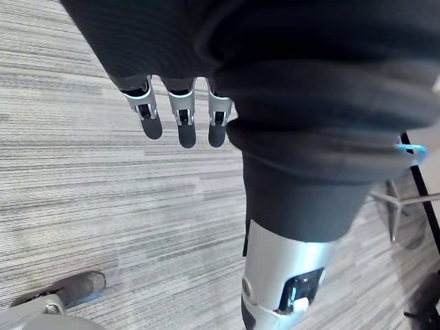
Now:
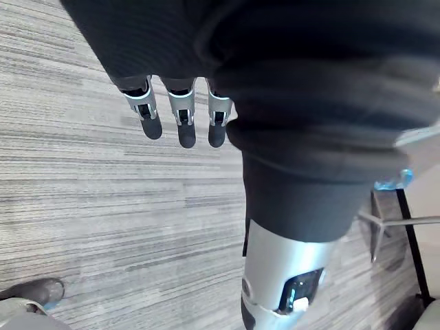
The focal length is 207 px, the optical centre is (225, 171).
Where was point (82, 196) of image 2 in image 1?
[112, 196]
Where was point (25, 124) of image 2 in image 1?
[56, 135]
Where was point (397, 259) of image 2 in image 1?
[417, 237]
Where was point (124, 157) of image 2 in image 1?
[145, 157]
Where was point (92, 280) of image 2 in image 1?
[128, 271]
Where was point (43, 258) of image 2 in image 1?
[84, 253]
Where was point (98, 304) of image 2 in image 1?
[136, 292]
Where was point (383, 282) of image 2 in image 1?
[404, 260]
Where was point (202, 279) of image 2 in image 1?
[227, 265]
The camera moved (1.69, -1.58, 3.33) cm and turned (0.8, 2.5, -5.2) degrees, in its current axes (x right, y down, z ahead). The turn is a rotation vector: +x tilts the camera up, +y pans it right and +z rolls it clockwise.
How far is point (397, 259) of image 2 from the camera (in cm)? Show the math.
Same point in image 1: (417, 237)
Lens distortion: small
Without the rotation = (417, 237) rotated by (-0.8, -2.5, 5.2) degrees = (395, 254)
Disparity in y = 254 - 259 = -5 px, too small to triangulate
Estimated depth ≈ 133.0 cm
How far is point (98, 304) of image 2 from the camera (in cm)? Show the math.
Same point in image 1: (136, 292)
Lens distortion: small
Without the rotation = (136, 292) rotated by (-0.8, -2.5, 5.2) degrees = (113, 289)
Disparity in x = 113 - 98 = 15 px
Pixels from centre = 113 - 225 = -112 px
Depth = (focal length * move right - pixels from centre * move ahead) / disparity = (207 * 1.69 - (-112) * 3.33) / 15 = (349.83 - (-372.96)) / 15 = 722.79 / 15 = 48.2 cm
